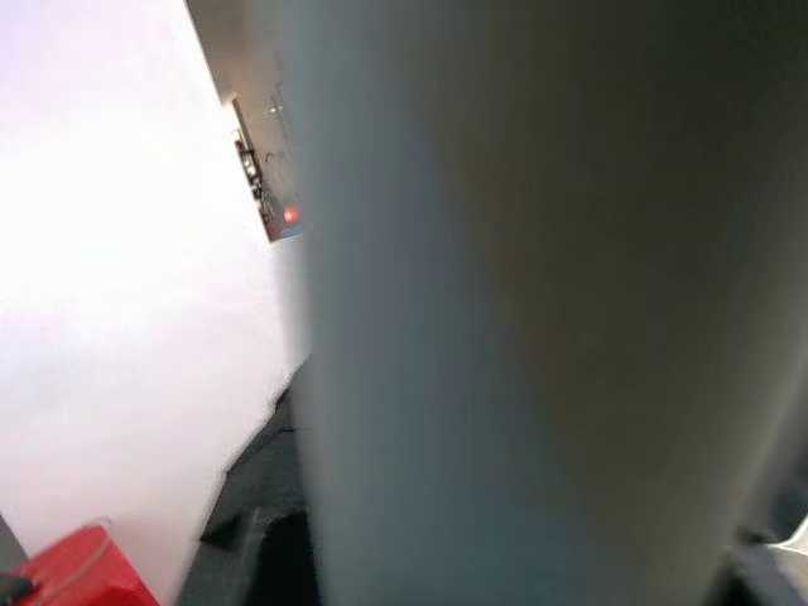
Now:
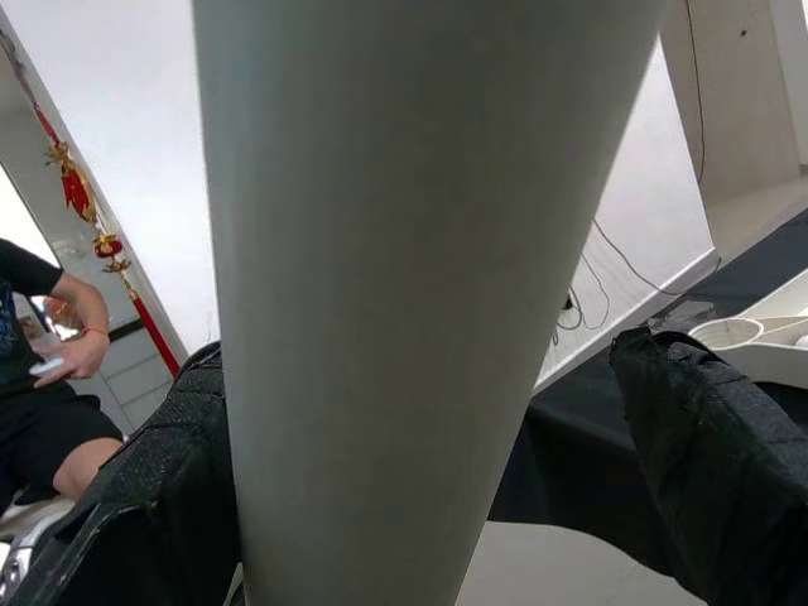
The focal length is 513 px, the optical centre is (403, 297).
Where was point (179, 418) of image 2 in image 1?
on the gripper
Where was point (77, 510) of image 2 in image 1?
on the gripper
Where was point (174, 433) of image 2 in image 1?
on the gripper
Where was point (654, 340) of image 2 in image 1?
on the gripper
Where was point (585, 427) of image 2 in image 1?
out of view
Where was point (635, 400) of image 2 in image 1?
on the gripper
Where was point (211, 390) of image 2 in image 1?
on the gripper
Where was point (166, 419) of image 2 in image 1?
on the gripper
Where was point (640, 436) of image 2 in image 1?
on the gripper
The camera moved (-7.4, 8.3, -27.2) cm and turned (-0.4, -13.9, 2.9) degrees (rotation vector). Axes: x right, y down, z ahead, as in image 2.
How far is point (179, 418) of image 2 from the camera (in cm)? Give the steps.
Match in image 1: it moves with the camera, so can't triangulate
Depth ≈ 6.9 cm
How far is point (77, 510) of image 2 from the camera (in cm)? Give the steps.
Match in image 1: it moves with the camera, so can't triangulate
Depth ≈ 5.9 cm
